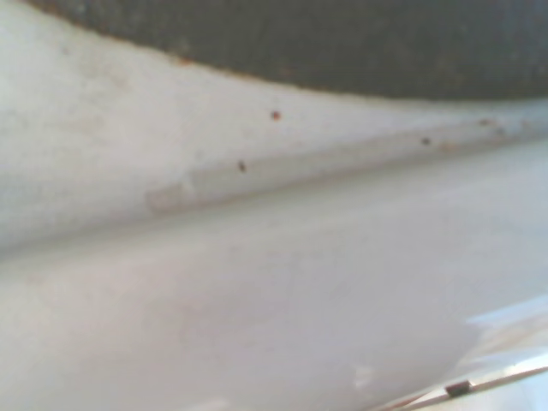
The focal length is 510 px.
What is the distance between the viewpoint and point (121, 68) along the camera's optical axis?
0.213ft

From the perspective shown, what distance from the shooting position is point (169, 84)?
0.217ft

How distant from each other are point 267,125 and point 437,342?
3.5 centimetres

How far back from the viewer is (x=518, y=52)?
0.07 metres

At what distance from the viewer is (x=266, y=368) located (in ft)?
0.19

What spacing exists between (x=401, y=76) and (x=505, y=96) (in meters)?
0.02

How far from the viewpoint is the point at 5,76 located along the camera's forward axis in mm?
63

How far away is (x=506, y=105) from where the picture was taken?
0.07 meters

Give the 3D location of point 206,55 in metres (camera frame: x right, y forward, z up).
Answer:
(-0.009, 0.066, 0.020)

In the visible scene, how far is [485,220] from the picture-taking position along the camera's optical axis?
0.210ft

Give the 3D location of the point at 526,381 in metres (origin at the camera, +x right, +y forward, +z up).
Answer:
(0.050, 0.106, -0.035)

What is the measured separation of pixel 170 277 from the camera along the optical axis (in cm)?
5.5

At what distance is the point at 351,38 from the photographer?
6.6cm

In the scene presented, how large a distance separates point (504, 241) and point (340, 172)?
0.02 meters

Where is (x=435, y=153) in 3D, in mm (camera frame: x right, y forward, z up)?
(21, 71, 8)

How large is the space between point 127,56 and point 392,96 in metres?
0.04
